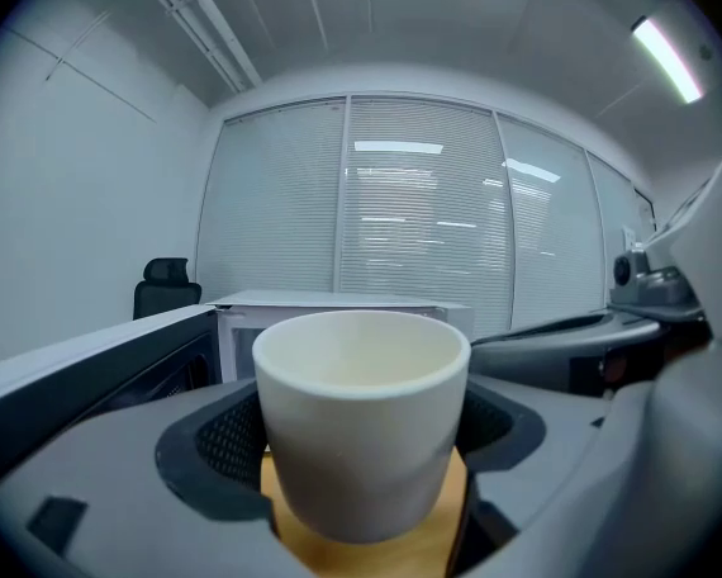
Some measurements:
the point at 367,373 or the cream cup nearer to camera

the cream cup

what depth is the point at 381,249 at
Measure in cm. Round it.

110 cm

